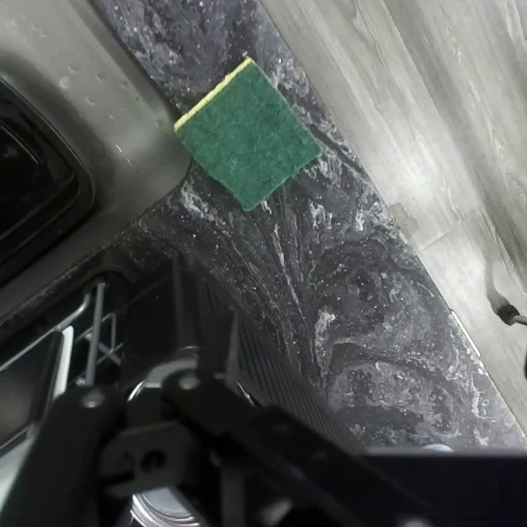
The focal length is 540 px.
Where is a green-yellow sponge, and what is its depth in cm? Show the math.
Position in the image: (251, 135)
Endpoints: (208, 92), (286, 181)
Span in pixels = sqrt((286 - 208)^2 + (181 - 92)^2) = 118 px
Real span ≈ 7.8 cm
Distance = focal length * real span / span in pixels = 540 * 7.8 / 118 = 35.7 cm
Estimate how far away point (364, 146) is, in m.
1.41
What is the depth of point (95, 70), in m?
0.46
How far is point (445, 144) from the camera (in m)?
1.44
